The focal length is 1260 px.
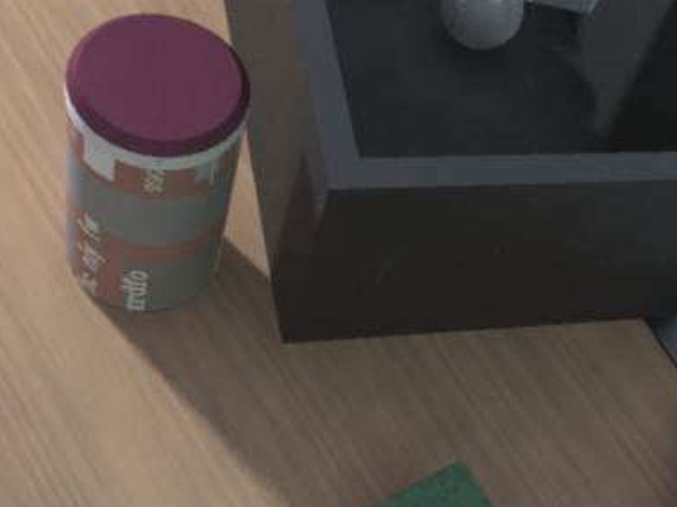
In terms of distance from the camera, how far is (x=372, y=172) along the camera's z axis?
46.5 cm

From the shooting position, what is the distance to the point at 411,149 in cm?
62.5

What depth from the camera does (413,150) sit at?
624 millimetres

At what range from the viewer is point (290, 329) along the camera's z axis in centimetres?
54.7

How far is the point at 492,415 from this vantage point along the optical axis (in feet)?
1.840

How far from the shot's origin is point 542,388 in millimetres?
573

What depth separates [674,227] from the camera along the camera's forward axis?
1.725 ft

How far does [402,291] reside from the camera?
1.754 ft
